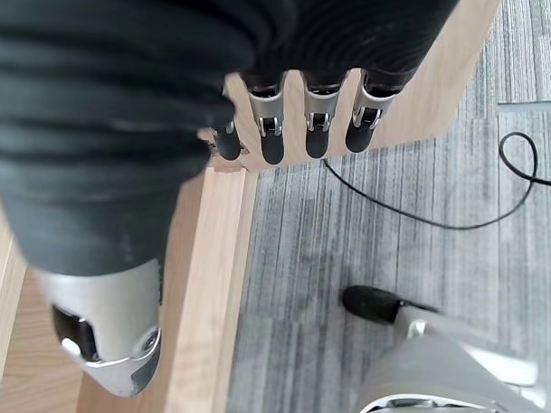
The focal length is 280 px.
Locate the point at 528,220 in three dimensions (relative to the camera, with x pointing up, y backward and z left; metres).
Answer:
(-0.029, -0.569, -0.487)

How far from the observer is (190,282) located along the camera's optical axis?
2.104 ft

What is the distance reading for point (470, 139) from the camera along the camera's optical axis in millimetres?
636

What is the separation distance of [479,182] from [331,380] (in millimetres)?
508

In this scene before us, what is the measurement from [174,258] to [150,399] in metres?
0.302

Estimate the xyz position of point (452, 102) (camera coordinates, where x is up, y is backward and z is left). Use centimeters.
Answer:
(17.2, -49.7, -29.4)

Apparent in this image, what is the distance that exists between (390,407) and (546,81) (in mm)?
779

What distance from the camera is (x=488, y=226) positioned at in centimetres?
58.3

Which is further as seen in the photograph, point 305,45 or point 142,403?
point 142,403

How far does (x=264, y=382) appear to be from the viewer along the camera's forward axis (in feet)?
1.987

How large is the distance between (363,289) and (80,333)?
601 millimetres

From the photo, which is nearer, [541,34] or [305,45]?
[305,45]

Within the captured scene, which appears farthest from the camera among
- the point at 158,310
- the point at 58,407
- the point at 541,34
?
the point at 541,34

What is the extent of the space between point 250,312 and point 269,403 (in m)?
0.189

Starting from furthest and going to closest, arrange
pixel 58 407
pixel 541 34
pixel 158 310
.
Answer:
1. pixel 541 34
2. pixel 58 407
3. pixel 158 310

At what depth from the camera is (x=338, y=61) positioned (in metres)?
0.081

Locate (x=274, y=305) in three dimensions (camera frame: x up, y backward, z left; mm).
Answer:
(-226, -645, 2)

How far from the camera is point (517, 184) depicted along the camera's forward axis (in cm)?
59.1

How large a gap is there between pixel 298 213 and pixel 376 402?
519 mm

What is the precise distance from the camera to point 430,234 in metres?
0.604

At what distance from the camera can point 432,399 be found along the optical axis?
166 millimetres

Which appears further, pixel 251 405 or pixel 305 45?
pixel 251 405

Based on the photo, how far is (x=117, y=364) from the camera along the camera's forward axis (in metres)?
0.073
